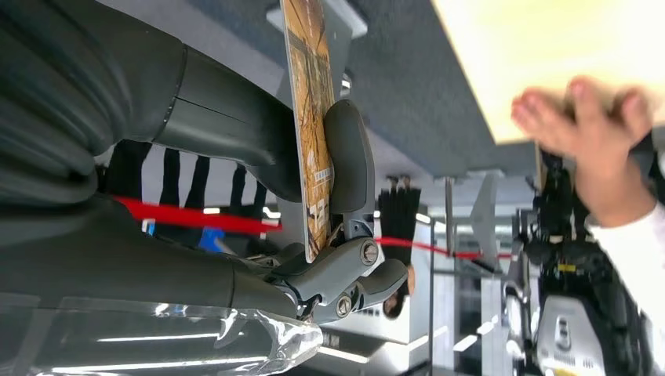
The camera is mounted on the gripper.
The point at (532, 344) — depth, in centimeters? 151.3
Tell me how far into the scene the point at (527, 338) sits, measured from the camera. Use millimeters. 1559
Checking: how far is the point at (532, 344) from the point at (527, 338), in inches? 1.8
